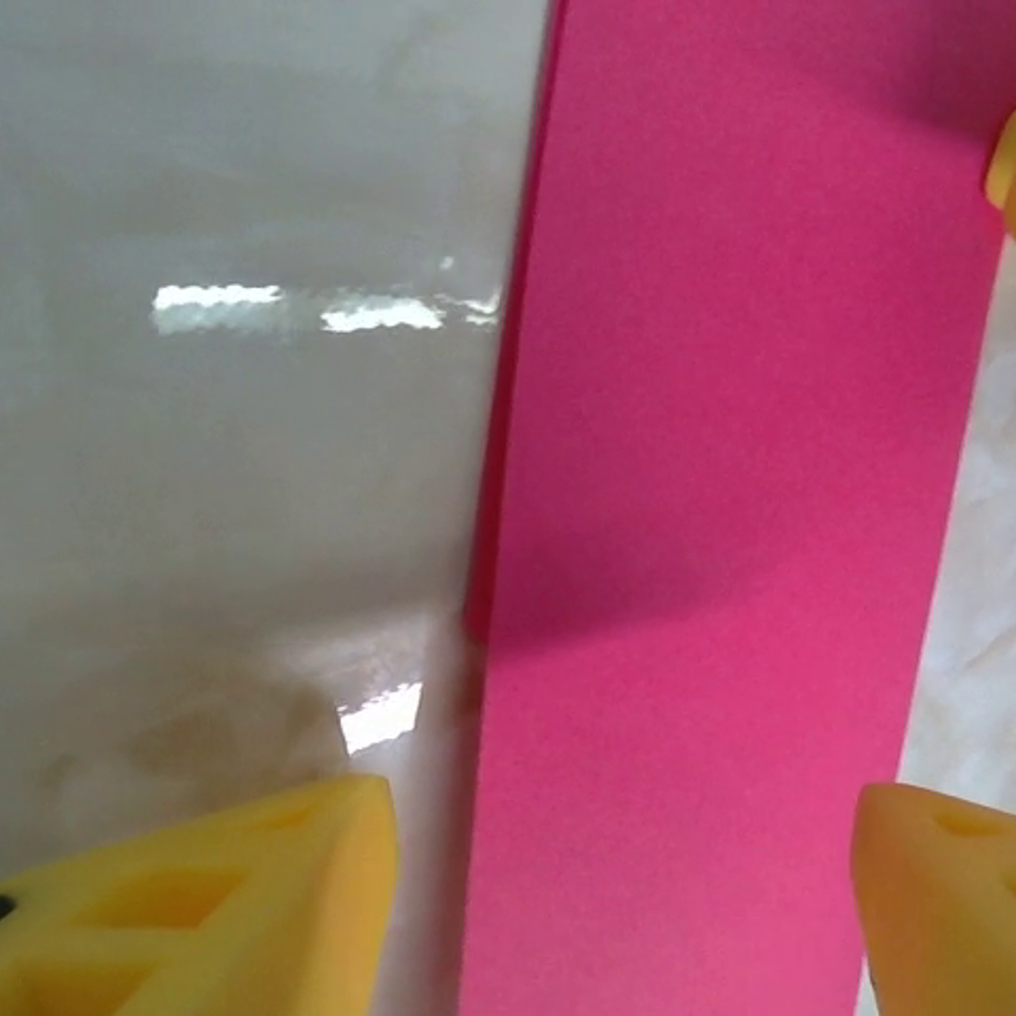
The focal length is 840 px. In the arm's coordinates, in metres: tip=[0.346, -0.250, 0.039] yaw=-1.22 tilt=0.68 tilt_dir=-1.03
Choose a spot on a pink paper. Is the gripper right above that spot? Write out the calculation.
Pink paper: pixel (756, 276)
Going straight down, the gripper lands at: (517, 727)
Error right in the image ~ 0.040 m
Error up in the image ~ 0.057 m
Image right, in the arm's axes = (cos(yaw), sin(yaw)) = (cos(-1.22), sin(-1.22)) = (0.344, -0.939)
Image up, in the arm's axes = (-sin(yaw), cos(yaw)) = (0.939, 0.344)
Move = error right * image right + error up * image up = 0.040 * (0.344, -0.939) + 0.057 * (0.939, 0.344) = (0.067, -0.018) m
Goal = tip + move = (0.346, -0.250) + (0.067, -0.018) = (0.413, -0.268) m
Length of the move = sqrt(0.067**2 + (-0.018)**2) = 0.069 m
Lined up (within 0.02 m)? 0.069 >= 0.02, so no
